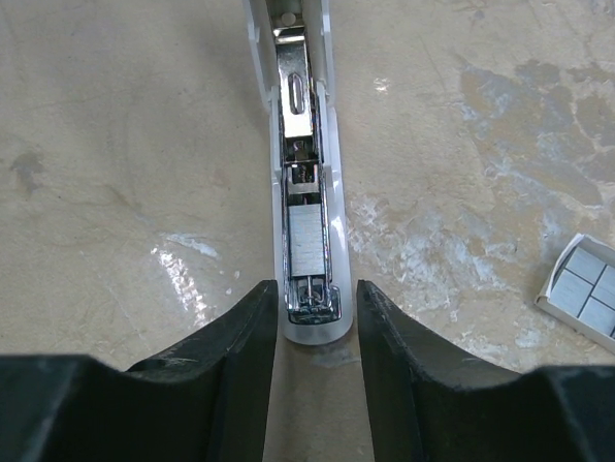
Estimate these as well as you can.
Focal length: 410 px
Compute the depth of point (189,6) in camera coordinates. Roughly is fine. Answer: Roughly 215mm.
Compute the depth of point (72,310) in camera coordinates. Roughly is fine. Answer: Roughly 172mm.
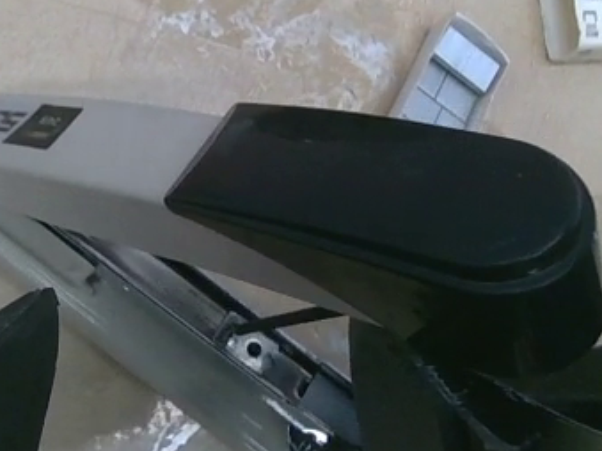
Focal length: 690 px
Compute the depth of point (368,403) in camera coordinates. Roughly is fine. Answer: Roughly 134mm.
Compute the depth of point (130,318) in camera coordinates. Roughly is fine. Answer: Roughly 193mm.
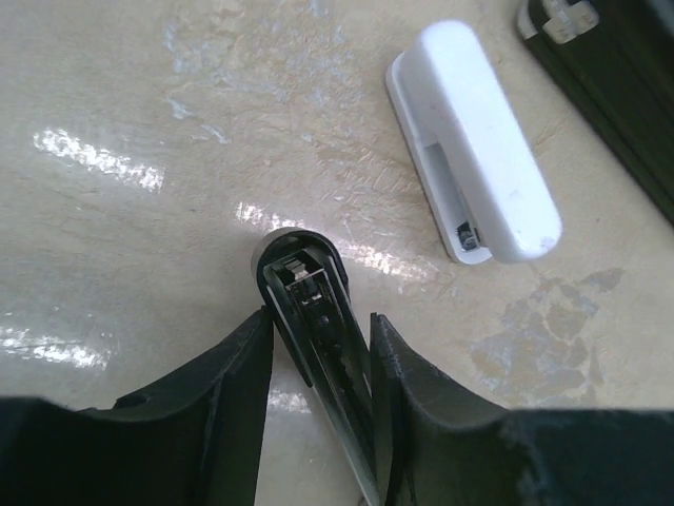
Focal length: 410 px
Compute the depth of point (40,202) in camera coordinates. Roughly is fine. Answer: Roughly 151mm.
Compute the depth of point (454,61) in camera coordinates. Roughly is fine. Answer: Roughly 163mm.
